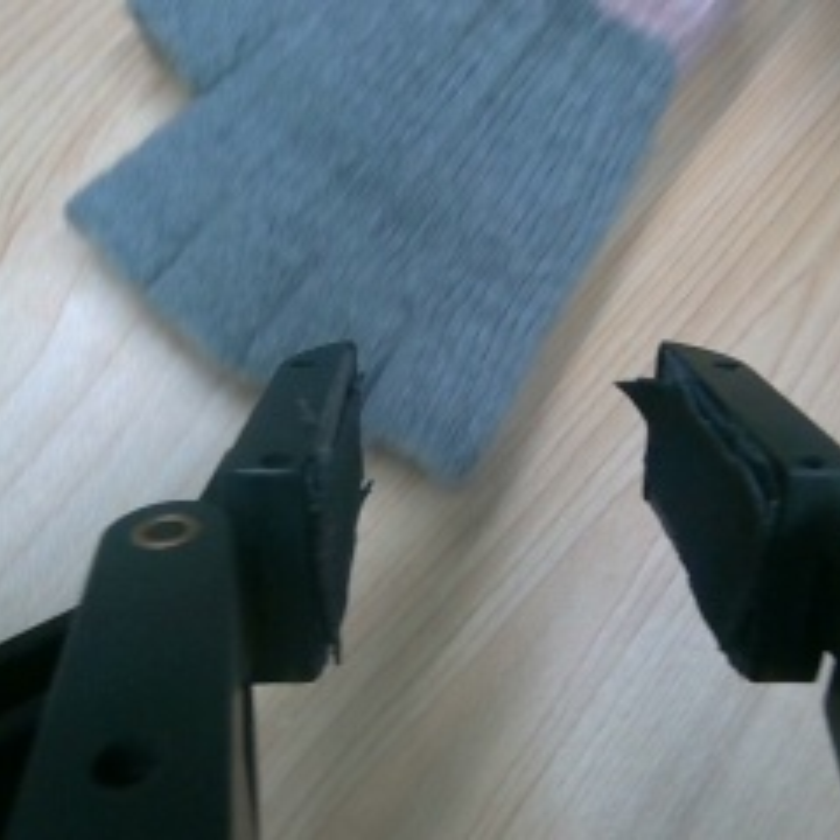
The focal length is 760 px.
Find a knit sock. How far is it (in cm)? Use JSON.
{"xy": [369, 201], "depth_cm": 13.6}
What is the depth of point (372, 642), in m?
0.138
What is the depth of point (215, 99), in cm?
14.5
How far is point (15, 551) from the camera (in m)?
0.136
